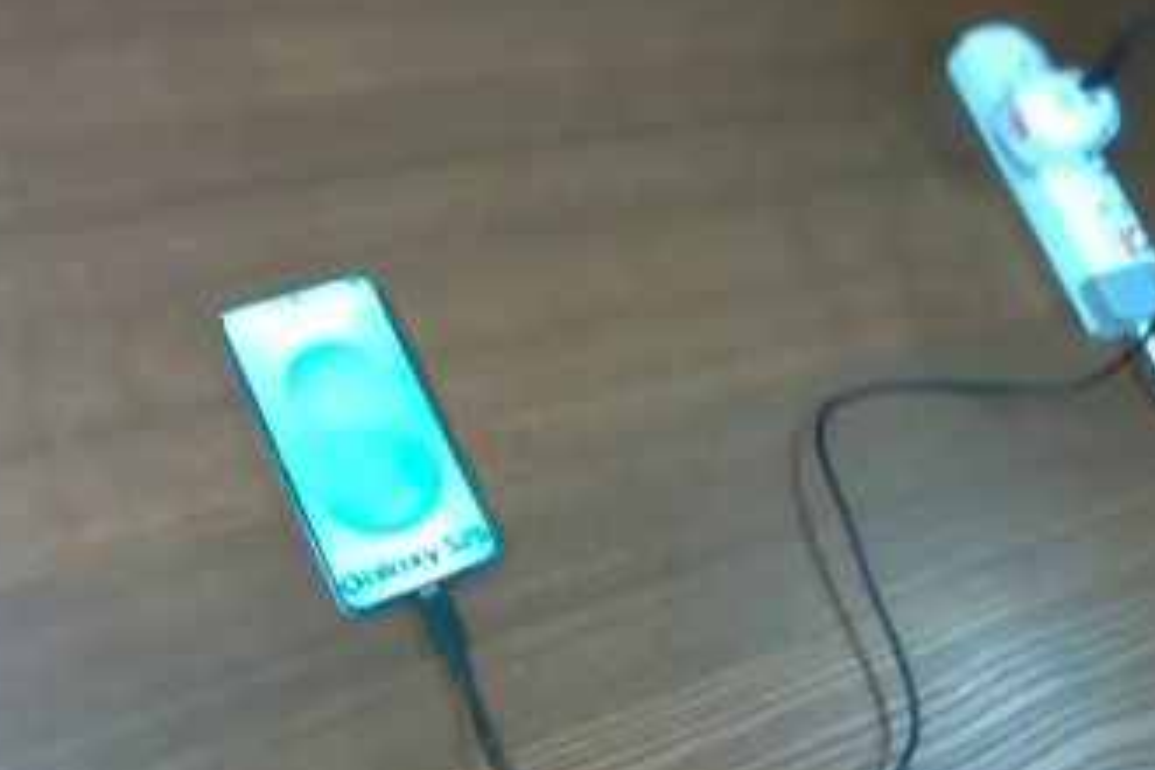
the phone located at <383, 484> grip opening (mm): 65
lens-to-phone located at <383, 484> distance (mm): 476
